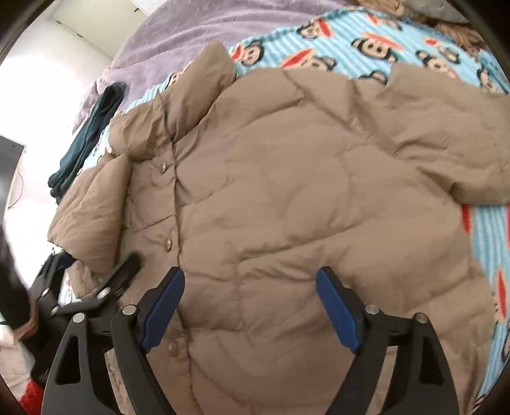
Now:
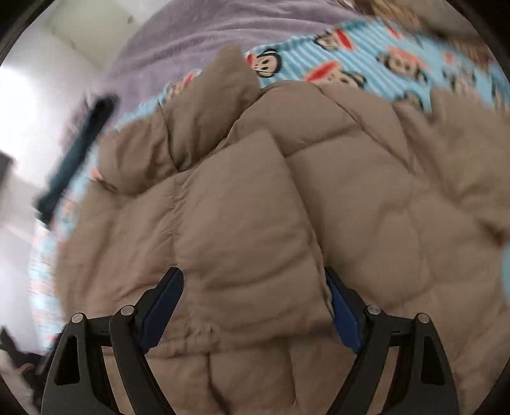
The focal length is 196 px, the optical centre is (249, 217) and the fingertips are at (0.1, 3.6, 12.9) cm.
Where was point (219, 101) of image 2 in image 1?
[203, 86]
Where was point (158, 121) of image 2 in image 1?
[158, 104]
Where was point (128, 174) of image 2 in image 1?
[134, 146]
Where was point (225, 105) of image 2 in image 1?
[206, 89]
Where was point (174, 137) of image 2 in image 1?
[169, 115]
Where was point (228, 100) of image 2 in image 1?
[209, 85]
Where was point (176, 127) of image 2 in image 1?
[171, 108]
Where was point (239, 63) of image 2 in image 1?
[220, 55]
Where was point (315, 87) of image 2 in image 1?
[281, 71]
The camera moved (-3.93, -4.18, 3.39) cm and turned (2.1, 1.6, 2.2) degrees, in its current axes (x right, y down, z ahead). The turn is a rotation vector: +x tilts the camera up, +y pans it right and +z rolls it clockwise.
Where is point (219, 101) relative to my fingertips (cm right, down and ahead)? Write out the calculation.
Match in image 1: (203, 86)
Lens distortion: too large to triangulate
Depth ~ 15.8 cm
Right of the camera ~ -2.8 cm
Down from the camera ~ -10.9 cm
From the fingertips = (right, down, depth) - fingertips = (-2.8, -10.9, 15.8) - (0.1, 3.6, 12.9) = (-2.9, -14.5, 2.9) cm
If I closed now, would that point be between the fingertips? no
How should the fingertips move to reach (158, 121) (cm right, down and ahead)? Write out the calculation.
Match in image 1: (158, 104)
Lens distortion: too large to triangulate
Depth ~ 17.5 cm
Right of the camera ~ -9.7 cm
Down from the camera ~ -10.3 cm
From the fingertips = (right, down, depth) - fingertips = (-9.7, -10.3, 17.5) - (0.1, 3.6, 12.9) = (-9.8, -13.9, 4.6) cm
If I closed now, would that point be between the fingertips? no
